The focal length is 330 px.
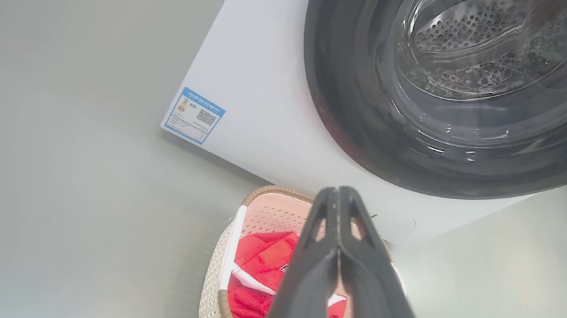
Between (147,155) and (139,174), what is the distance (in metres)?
0.040

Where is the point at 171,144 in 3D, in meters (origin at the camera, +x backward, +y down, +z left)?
(-0.645, -0.025, 0.198)

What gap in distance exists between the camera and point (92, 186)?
53.9cm

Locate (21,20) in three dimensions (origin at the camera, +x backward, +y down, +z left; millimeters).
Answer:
(-623, -229, 431)

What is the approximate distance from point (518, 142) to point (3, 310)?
672 millimetres

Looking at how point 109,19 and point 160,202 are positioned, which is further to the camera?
point 109,19

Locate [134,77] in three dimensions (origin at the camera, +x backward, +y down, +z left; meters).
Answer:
(-0.682, -0.152, 0.273)

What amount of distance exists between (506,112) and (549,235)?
4.932 feet

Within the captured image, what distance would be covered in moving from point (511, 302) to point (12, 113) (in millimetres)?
1325

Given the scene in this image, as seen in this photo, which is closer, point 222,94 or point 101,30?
point 222,94

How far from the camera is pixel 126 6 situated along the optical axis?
0.767 metres

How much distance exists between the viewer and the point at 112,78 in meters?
0.654

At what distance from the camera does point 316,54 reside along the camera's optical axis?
0.401 meters

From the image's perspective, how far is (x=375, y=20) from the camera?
0.370m

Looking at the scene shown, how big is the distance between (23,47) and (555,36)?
0.779 m

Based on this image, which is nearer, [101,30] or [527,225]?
[101,30]

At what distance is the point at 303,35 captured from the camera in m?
0.395

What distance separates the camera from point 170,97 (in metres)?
0.699

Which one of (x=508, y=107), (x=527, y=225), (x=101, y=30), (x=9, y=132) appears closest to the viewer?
(x=508, y=107)

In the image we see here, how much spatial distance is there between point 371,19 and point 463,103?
19.6 centimetres

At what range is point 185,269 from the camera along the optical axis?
21.17 inches

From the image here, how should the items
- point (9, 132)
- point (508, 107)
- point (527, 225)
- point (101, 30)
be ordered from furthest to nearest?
point (527, 225)
point (101, 30)
point (9, 132)
point (508, 107)

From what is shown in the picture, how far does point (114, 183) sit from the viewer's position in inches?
21.95
